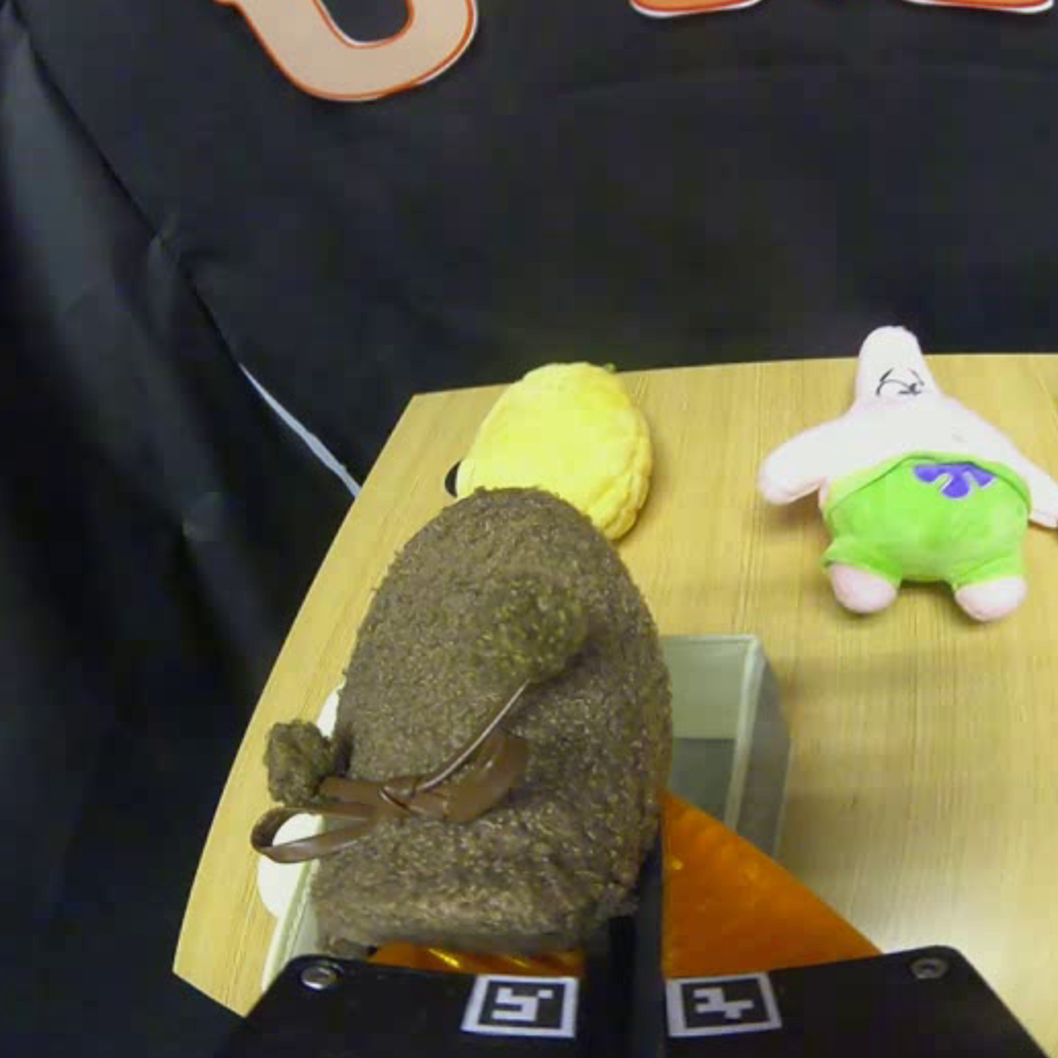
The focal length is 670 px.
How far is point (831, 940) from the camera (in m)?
0.08
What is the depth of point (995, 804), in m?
0.33
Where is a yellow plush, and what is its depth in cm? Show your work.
Pixel: (566, 437)
Edge pixels: (485, 416), (651, 464)
Size in pixels = sqrt((651 - 485)**2 + (464 - 416)**2) = 173 px
Physical size ~ 13.8 cm
Distance = focal length * physical size / size in pixels = 670 * 13.8 / 173 = 53.4 cm
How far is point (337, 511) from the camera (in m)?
1.02
